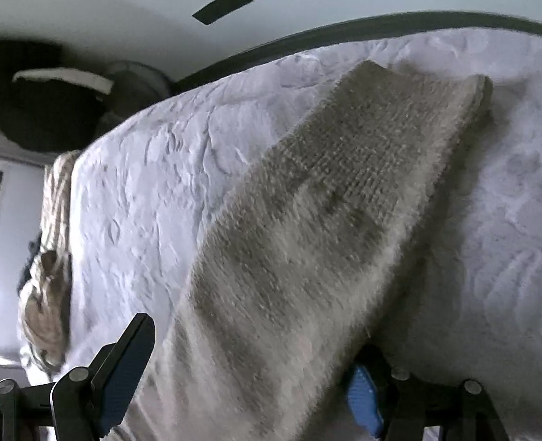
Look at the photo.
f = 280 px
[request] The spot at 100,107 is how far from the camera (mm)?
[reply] 1198 millimetres
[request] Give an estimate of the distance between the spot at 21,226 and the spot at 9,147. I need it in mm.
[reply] 518 millimetres
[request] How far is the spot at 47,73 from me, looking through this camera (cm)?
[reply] 90.4 centimetres
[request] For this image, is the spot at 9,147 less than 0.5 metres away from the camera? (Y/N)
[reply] N
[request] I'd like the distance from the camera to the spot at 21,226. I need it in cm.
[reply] 123.1 centimetres
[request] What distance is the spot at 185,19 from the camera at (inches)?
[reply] 34.6 inches
